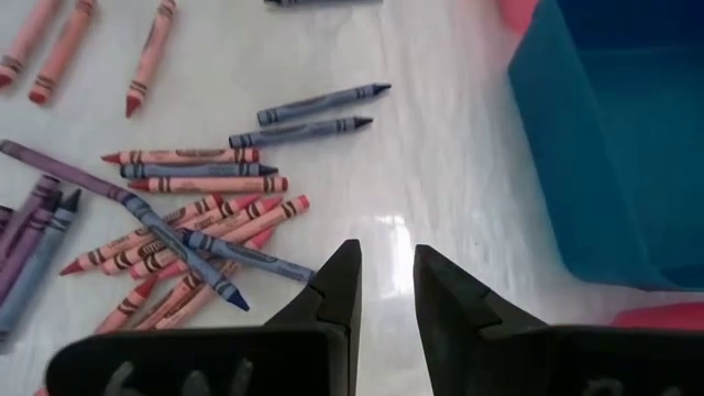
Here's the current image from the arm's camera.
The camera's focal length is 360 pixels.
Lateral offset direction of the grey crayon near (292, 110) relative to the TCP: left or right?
The grey crayon near (292, 110)? left.
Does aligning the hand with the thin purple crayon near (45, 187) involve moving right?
no
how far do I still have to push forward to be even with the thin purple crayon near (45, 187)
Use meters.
The thin purple crayon near (45, 187): 0.086 m.
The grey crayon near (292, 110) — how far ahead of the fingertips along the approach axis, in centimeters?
13.9 cm more.
